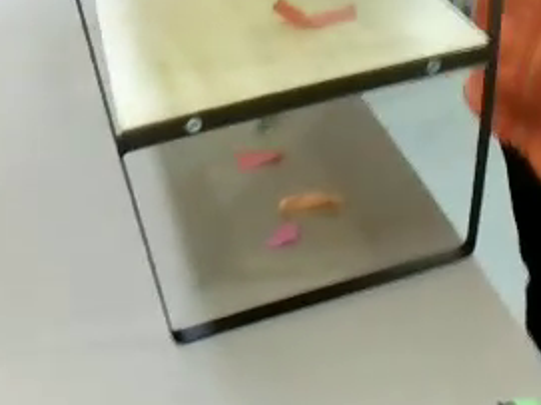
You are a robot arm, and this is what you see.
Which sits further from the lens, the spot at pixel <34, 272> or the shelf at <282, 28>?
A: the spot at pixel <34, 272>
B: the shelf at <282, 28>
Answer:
A: the spot at pixel <34, 272>
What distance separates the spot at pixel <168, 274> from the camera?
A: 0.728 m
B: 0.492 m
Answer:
B: 0.492 m
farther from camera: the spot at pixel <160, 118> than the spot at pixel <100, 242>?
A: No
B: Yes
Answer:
A: No
